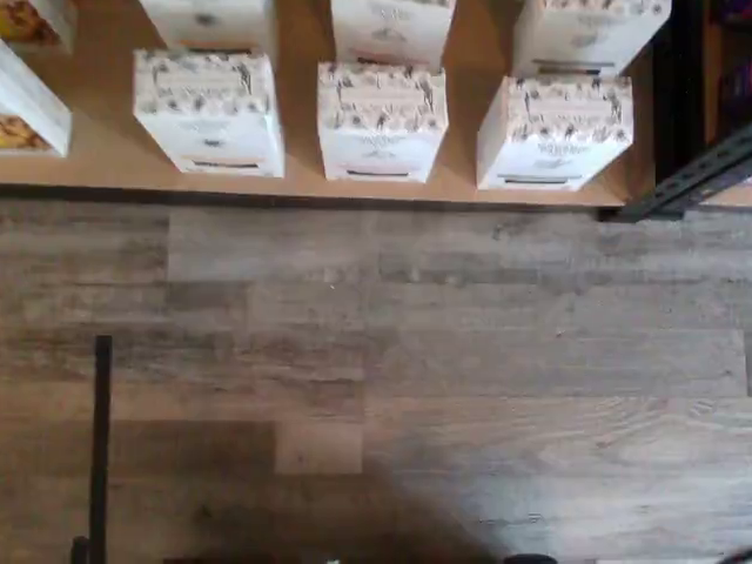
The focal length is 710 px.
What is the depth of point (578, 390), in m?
0.890
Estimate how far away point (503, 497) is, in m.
0.870
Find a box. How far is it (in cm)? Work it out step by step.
Position in the image: (205, 105)
Opposite edges: (134, 111), (278, 116)
Span in the image = √((278 − 134)² + (116 − 111)²) = 144 px
Physical span ≈ 13.2 cm
Distance from the camera = focal length × physical span / span in the image = 710 × 13.2 / 144 = 65.1 cm
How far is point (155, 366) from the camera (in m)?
0.870
